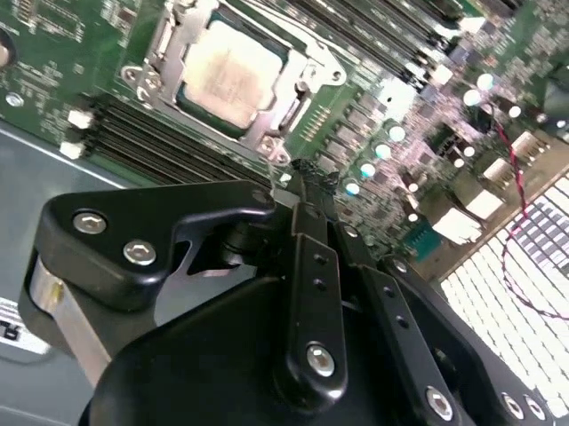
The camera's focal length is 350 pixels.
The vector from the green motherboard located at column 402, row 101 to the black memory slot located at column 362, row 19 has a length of 48 millimeters.
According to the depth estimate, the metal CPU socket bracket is 183 millimeters from the camera.
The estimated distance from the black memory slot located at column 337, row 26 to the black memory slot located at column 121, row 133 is 131 millimeters.
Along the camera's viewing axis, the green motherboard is 191 millimeters out.
